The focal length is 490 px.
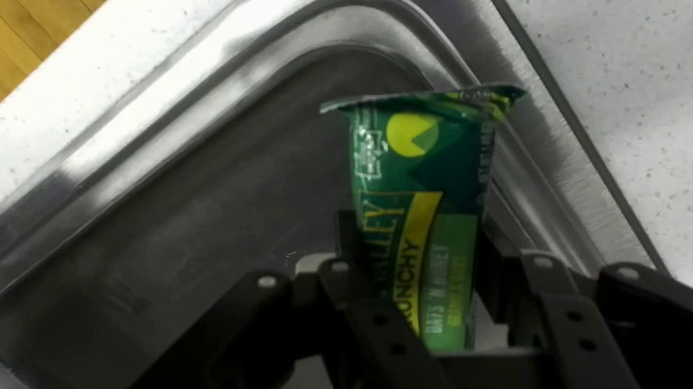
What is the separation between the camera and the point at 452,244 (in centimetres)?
14.6

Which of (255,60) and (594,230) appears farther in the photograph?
(594,230)

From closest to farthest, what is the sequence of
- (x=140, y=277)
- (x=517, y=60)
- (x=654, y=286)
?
(x=654, y=286) < (x=517, y=60) < (x=140, y=277)

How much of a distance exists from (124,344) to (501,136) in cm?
37.7

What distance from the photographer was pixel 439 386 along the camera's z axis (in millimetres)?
78

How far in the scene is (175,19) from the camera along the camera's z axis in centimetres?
24.2

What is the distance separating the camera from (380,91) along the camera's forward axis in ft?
0.875

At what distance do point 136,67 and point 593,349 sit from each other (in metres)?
0.243

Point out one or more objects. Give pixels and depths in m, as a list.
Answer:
- stainless double-basin sink (190, 240): 0.439 m

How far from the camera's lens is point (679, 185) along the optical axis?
0.891 feet

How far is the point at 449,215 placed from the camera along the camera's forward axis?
0.470 ft

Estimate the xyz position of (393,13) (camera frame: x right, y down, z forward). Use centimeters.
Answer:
(2.3, -8.7, 23.7)

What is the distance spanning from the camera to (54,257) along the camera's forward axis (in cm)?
31.4

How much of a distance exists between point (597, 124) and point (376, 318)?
0.211 meters

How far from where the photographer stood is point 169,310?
46.8 cm

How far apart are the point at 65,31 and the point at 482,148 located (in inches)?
48.33

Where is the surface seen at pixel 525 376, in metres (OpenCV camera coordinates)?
(0.033, 0.033, 0.092)
